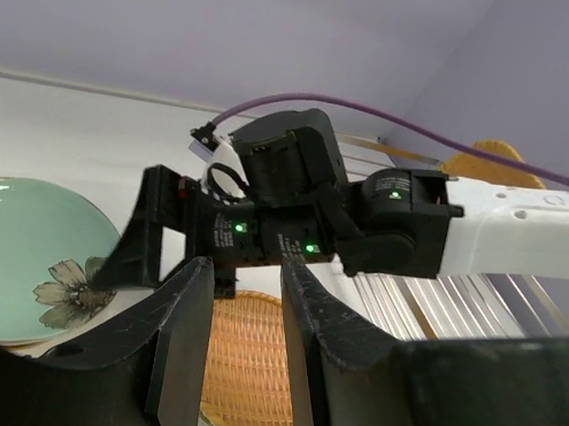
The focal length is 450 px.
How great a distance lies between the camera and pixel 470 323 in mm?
752

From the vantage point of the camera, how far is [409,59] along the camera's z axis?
957 mm

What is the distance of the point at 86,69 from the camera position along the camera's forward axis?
70.0cm

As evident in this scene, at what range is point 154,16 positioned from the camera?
68.1 cm

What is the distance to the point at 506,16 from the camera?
900mm

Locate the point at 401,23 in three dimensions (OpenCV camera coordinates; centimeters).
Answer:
(22.6, -36.6, 87.7)

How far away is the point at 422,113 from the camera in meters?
1.054

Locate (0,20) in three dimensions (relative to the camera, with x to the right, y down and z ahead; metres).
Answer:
(-0.393, -0.267, 0.599)

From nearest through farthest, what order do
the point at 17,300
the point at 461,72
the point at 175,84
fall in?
1. the point at 17,300
2. the point at 175,84
3. the point at 461,72

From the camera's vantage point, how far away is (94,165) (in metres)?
0.576

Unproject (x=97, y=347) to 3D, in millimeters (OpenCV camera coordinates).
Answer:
(-31, 22, 72)

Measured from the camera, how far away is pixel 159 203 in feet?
1.147

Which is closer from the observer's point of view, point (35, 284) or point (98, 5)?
point (35, 284)

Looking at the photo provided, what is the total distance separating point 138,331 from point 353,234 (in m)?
0.247

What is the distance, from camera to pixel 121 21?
66.5 cm

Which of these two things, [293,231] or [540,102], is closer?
[293,231]

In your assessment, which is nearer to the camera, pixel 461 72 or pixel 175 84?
pixel 175 84

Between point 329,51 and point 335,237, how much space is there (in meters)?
0.623

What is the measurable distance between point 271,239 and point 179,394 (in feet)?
0.829

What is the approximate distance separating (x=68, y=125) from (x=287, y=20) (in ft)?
1.340

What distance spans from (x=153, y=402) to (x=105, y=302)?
38.5 cm

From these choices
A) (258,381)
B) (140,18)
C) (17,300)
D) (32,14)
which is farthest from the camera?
(140,18)

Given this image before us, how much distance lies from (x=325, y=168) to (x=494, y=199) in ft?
0.407
